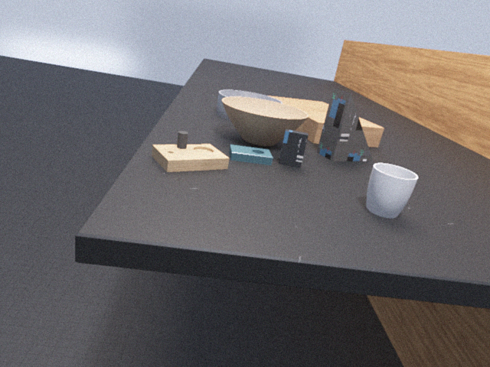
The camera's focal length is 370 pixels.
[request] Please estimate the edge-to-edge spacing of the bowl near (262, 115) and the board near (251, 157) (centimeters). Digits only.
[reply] 3.7
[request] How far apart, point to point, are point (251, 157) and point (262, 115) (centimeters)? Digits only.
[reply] 7.6
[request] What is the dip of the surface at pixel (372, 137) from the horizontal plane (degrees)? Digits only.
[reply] 90
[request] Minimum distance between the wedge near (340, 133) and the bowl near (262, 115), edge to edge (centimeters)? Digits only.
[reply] 2.9
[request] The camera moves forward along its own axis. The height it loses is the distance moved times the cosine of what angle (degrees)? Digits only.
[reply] 68
